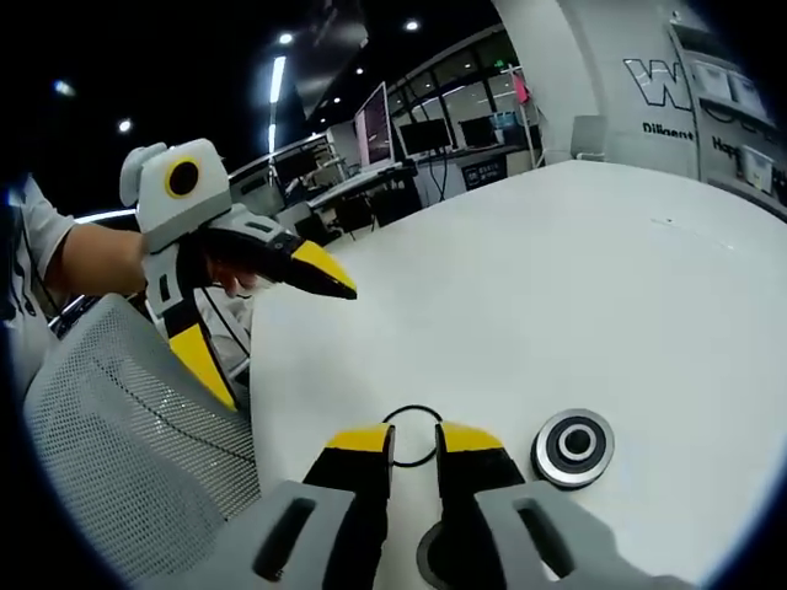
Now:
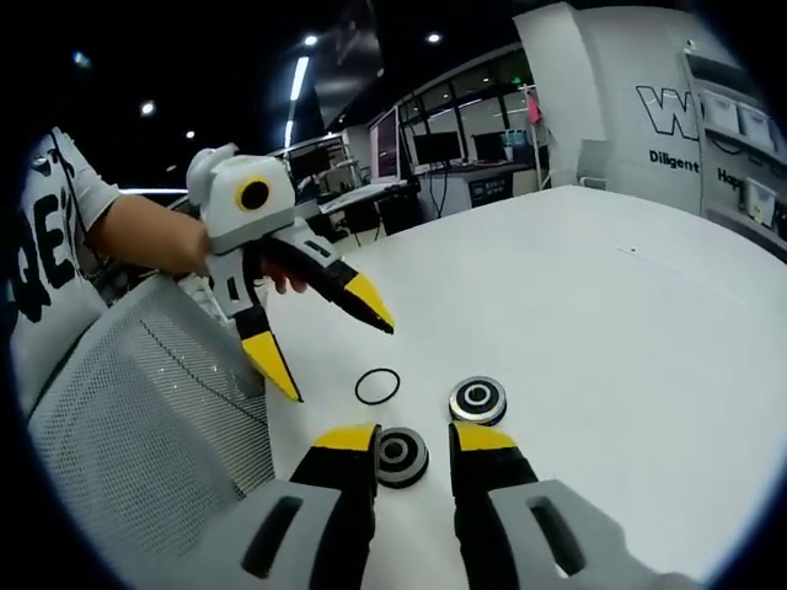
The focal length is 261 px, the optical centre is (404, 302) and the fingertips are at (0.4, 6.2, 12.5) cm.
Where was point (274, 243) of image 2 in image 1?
[214, 234]
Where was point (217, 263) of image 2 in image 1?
[151, 263]
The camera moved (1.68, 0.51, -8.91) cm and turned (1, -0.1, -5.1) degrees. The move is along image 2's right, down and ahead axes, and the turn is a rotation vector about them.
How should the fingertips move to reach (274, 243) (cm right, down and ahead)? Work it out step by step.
Match in image 1: (214, 234)
Lens distortion: too large to triangulate
Estimated depth ≈ 19.3 cm
Right of the camera ≈ -10.7 cm
Down from the camera ≈ -4.8 cm
From the fingertips = (right, down, depth) − fingertips = (-10.7, -4.8, 19.3) − (0.4, 6.2, 12.5) = (-11.1, -11.0, 6.8) cm
Between the fingers? no
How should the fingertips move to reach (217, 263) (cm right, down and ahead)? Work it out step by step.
Match in image 1: (151, 263)
Lens distortion: too large to triangulate
Estimated depth ≈ 16.1 cm
Right of the camera ≈ -14.3 cm
Down from the camera ≈ -3.0 cm
From the fingertips = (right, down, depth) − fingertips = (-14.3, -3.0, 16.1) − (0.4, 6.2, 12.5) = (-14.7, -9.2, 3.6) cm
Between the fingers? no
